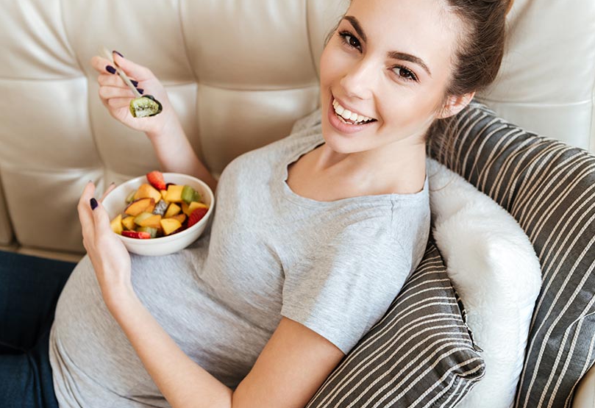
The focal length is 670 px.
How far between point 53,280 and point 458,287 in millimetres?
834

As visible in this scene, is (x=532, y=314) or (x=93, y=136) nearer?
(x=532, y=314)

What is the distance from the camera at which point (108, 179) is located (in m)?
1.51

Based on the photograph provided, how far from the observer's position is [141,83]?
48.5 inches

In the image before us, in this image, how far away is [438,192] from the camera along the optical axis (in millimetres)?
1056

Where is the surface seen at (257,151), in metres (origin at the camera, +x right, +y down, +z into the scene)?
(-0.07, -0.09, 1.19)

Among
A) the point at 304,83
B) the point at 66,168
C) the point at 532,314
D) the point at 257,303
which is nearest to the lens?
the point at 532,314

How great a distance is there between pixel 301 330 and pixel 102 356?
41 centimetres

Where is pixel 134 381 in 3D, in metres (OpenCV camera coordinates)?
(-0.27, 0.29, 1.11)

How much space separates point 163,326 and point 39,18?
0.68m

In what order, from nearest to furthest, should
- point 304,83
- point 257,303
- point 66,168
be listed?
point 257,303 → point 304,83 → point 66,168

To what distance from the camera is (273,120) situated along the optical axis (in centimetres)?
131

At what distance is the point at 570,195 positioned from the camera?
89 centimetres

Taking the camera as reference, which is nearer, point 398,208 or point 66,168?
point 398,208

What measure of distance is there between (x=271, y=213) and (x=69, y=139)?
618 millimetres

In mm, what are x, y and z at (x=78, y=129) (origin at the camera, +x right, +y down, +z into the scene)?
(-474, -161, 1445)

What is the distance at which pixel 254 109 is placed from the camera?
4.28ft

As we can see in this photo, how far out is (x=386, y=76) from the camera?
92 cm

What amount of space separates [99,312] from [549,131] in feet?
2.66

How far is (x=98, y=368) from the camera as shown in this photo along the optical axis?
3.67 feet

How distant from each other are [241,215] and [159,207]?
0.15 metres

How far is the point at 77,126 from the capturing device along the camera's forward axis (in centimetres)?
144
